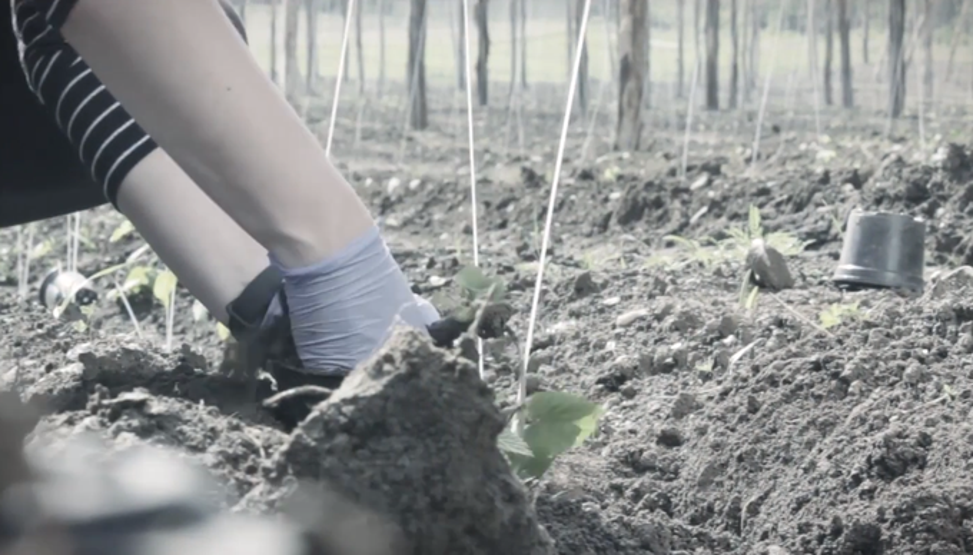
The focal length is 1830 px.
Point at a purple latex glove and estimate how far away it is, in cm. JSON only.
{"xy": [349, 305], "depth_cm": 126.2}
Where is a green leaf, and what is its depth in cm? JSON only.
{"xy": [560, 406], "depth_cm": 126.1}
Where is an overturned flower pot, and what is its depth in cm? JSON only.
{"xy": [882, 252], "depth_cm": 234.5}
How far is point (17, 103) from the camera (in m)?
1.556
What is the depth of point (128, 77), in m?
1.126
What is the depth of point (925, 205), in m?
3.150
